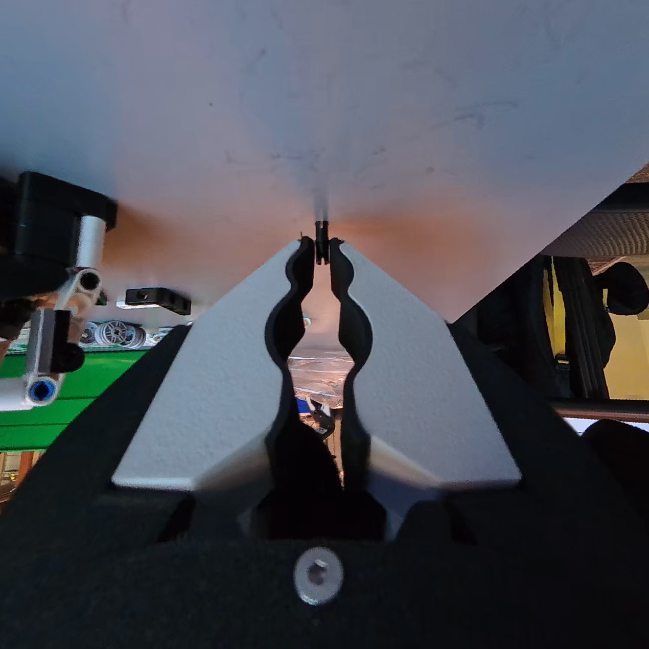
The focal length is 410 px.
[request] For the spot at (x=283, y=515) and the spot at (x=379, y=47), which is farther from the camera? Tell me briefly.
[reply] The spot at (x=283, y=515) lies farther out.
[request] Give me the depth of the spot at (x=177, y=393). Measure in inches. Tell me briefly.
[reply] Its depth is about 3.2 inches.
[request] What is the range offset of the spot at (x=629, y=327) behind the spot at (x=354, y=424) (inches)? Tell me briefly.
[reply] It's 138.3 inches farther away.
